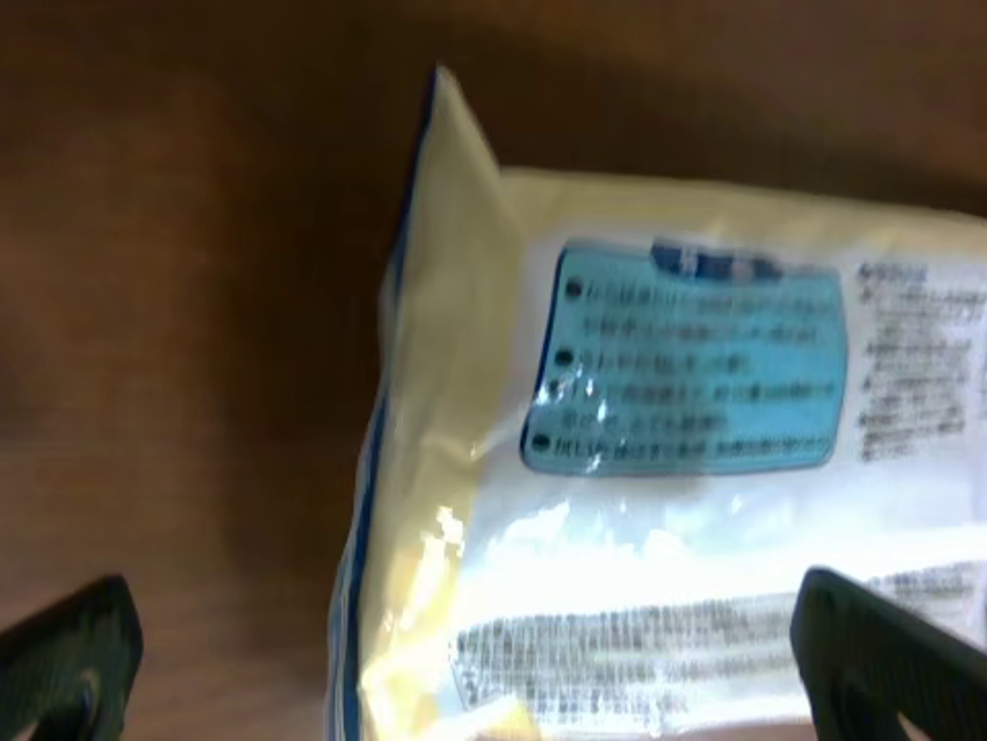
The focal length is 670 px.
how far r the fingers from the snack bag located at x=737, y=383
It measures 5.9 centimeters.

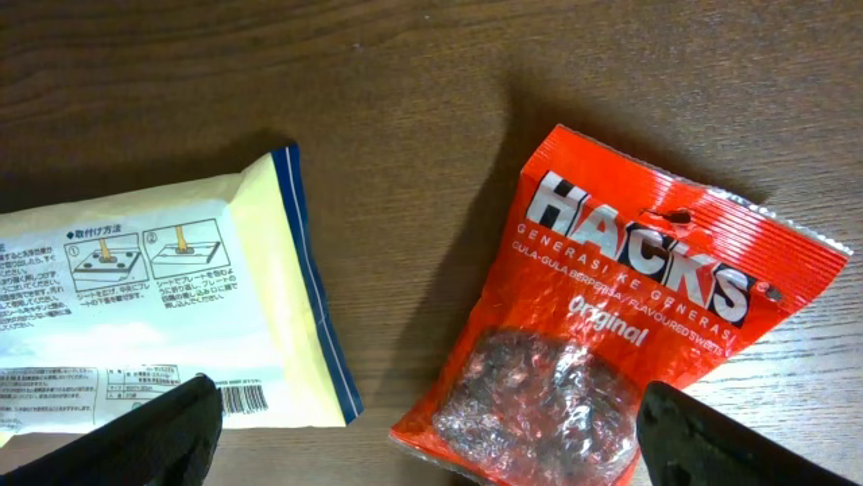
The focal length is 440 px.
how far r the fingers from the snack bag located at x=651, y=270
It measures 10.3 centimeters.

